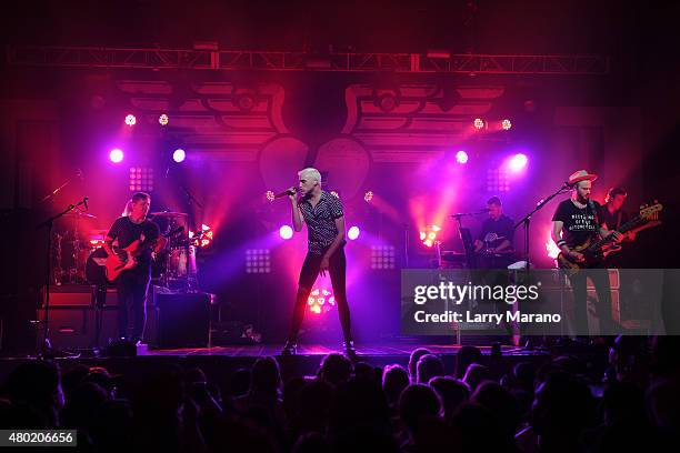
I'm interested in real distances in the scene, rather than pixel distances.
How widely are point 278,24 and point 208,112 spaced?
2.87 m

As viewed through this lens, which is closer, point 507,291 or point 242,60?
point 507,291

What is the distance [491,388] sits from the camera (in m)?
3.84

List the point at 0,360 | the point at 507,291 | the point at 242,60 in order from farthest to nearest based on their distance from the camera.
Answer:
the point at 242,60, the point at 507,291, the point at 0,360

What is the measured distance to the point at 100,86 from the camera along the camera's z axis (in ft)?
41.9

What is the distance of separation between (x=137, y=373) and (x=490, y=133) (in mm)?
9341

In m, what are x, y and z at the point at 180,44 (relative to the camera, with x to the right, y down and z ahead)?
(-3.27, -3.72, 13.44)

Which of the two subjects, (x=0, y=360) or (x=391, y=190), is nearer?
(x=0, y=360)

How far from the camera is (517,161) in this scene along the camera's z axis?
1427 centimetres

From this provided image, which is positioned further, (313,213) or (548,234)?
(548,234)

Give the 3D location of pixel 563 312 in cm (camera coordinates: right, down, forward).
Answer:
(357, 137, 1047)

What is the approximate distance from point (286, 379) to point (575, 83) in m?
10.1

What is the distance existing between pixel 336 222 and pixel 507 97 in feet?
23.7

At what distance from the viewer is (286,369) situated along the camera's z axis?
7.21 m

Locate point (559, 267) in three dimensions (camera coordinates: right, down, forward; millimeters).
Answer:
(3120, 577, 9328)

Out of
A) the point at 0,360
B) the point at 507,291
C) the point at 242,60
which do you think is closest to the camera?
the point at 0,360

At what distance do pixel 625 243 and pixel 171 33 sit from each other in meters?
10.4

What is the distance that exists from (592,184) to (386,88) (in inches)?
205

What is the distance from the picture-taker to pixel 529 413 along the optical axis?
425 cm

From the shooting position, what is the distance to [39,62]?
12297 millimetres

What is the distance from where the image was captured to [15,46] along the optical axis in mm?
12344

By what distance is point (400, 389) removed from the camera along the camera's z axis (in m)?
4.68

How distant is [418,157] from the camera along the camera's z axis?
15.5m
